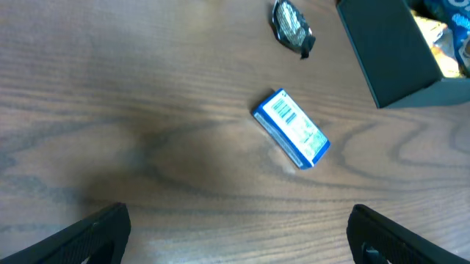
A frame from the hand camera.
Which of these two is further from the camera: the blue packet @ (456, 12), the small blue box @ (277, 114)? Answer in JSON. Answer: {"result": "blue packet"}
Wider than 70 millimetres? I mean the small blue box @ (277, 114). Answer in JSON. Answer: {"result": false}
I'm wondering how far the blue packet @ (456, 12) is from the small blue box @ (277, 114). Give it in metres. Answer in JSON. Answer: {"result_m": 0.352}
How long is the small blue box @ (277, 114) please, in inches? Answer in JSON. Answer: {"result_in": 3.0}
